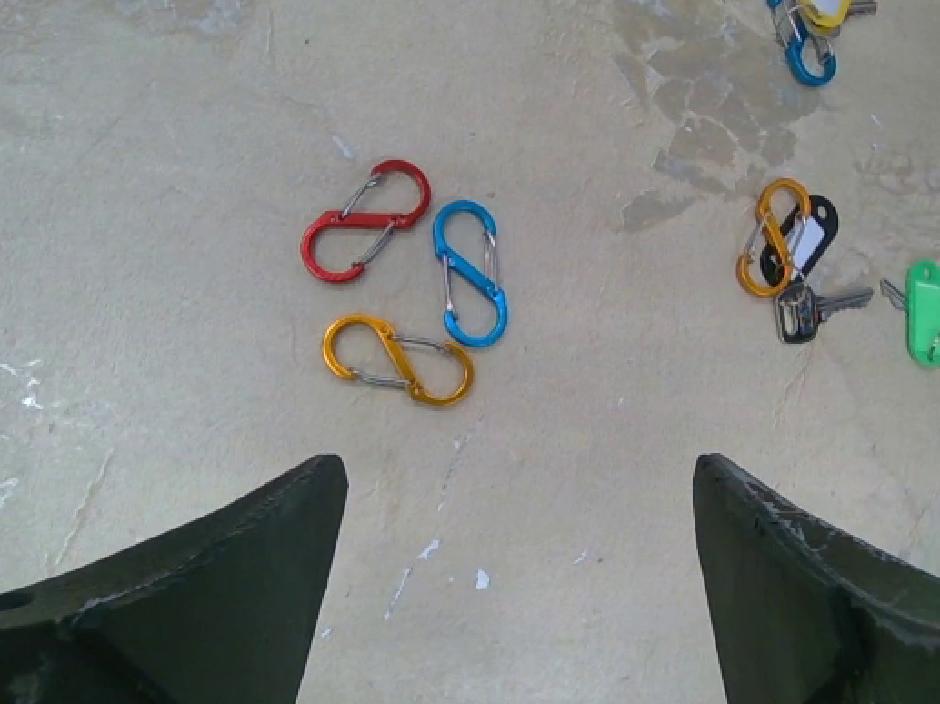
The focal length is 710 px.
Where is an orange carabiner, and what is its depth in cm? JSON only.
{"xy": [384, 328], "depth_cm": 23.8}
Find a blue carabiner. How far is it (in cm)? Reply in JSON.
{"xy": [484, 281], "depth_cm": 24.8}
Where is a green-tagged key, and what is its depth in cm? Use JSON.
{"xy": [933, 341], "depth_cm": 31.4}
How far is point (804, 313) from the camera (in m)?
0.295
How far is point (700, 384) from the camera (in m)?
0.280
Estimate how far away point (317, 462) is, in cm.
13.4
